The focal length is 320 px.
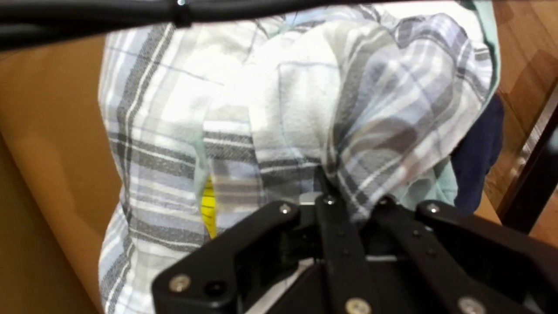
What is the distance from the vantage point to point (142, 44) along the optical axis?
20.5 centimetres

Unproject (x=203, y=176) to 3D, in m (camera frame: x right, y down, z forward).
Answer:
(-0.042, 0.010, 0.172)

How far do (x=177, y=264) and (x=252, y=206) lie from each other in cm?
6.5

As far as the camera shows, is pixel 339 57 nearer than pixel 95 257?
Yes

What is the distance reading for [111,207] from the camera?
1.317 ft

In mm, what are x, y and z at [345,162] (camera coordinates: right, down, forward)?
(26, 2, 131)

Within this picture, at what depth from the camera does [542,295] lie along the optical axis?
9.1 centimetres

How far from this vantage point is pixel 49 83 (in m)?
0.41

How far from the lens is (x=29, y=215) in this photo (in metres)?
0.39

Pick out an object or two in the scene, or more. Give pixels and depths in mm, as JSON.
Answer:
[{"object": "yellow strip", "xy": [209, 206], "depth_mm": 170}]

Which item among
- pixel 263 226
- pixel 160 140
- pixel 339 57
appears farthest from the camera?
pixel 160 140

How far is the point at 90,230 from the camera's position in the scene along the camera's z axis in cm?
40.1

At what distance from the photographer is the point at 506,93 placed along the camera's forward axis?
0.90 metres

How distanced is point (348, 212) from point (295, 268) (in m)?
0.03

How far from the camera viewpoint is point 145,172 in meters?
0.19

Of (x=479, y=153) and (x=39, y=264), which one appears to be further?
(x=39, y=264)

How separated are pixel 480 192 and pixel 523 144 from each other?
81.8cm

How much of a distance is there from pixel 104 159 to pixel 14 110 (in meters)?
0.13
